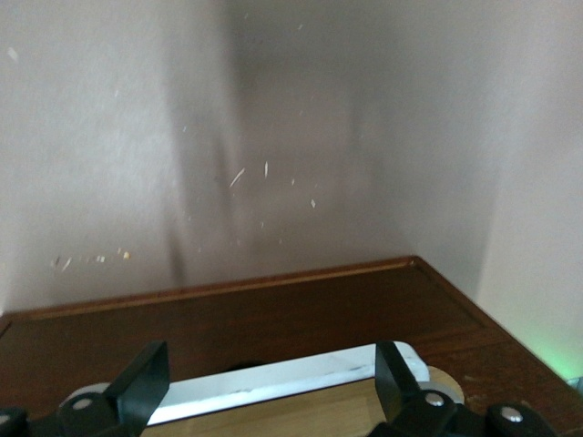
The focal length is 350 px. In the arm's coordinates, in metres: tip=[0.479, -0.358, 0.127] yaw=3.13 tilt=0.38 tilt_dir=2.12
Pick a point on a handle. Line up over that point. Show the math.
Handle: at (273, 383)
Going straight down, the gripper lands at: (245, 234)
Error right in the image ≈ 0.000 m
Error up in the image ≈ -0.013 m
Image right, in the arm's axes = (cos(yaw), sin(yaw)) = (cos(3.13), sin(3.13)) = (-1.000, 0.012)
Image up, in the arm's axes = (-sin(yaw), cos(yaw)) = (-0.012, -1.000)
Move = error right × image right + error up × image up = 0.000 × (-1.000, 0.012) + (-0.013) × (-0.012, -1.000) = (0.000, 0.013) m
Goal = tip + move = (0.479, -0.358) + (0.000, 0.013) = (0.479, -0.345) m
Length of the move = √(0.000² + 0.013²) = 0.013 m
Lined up before the move (within 0.02 m)? 0.013 < 0.02, so yes
